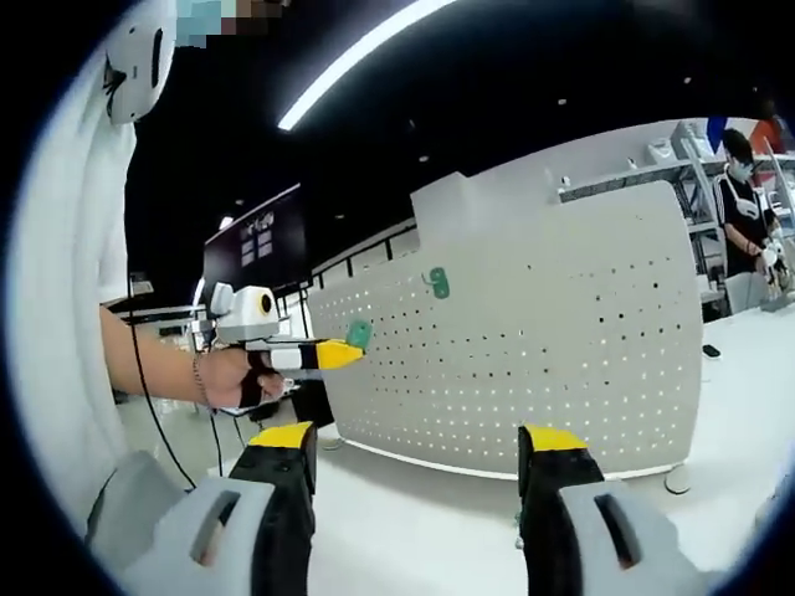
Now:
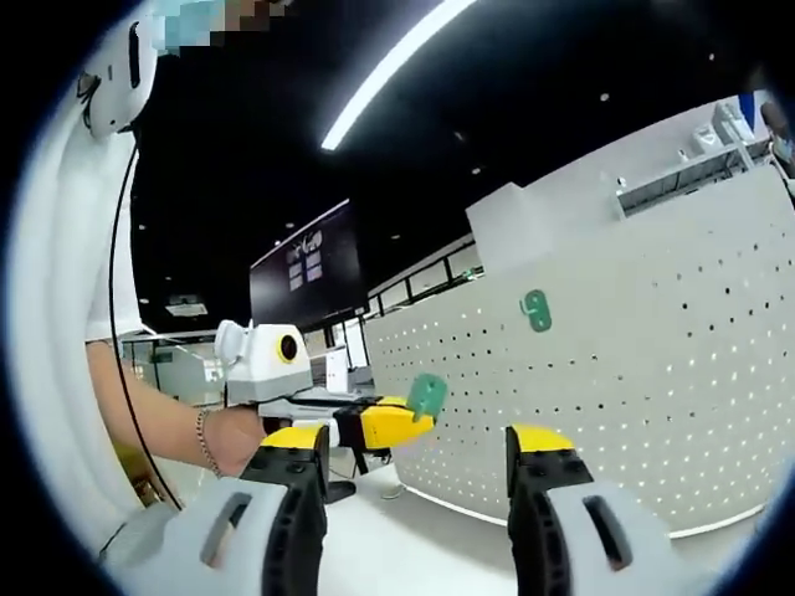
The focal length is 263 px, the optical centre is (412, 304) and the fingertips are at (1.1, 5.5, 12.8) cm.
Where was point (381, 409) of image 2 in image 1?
[329, 343]
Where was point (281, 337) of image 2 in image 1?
[261, 295]
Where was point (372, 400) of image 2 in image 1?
[317, 339]
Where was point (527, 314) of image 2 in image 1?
[431, 285]
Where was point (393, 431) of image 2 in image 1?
[336, 356]
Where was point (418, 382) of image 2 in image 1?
[353, 327]
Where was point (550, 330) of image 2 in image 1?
[450, 298]
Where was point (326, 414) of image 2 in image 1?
[293, 346]
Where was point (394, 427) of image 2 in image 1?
[337, 353]
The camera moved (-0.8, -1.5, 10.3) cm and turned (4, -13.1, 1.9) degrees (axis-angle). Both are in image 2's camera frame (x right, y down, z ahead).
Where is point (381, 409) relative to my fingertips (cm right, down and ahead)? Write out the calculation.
In image 1: (329, 343)
Lens distortion: too large to triangulate
Depth ≈ 17.2 cm
Right of the camera ≈ -2.1 cm
Down from the camera ≈ 7.3 cm
Offset = (right, down, depth) - fingertips = (-2.1, 7.3, 17.2) - (1.1, 5.5, 12.8) = (-3.2, 1.8, 4.4) cm
Would closing now pinch that exact spot? no
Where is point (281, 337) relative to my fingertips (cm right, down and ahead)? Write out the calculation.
In image 1: (261, 295)
Lens distortion: too large to triangulate
Depth ≈ 20.3 cm
Right of the camera ≈ -11.2 cm
Down from the camera ≈ 2.8 cm
Offset = (right, down, depth) - fingertips = (-11.2, 2.8, 20.3) - (1.1, 5.5, 12.8) = (-12.3, -2.7, 7.5) cm
Would closing now pinch that exact spot? no
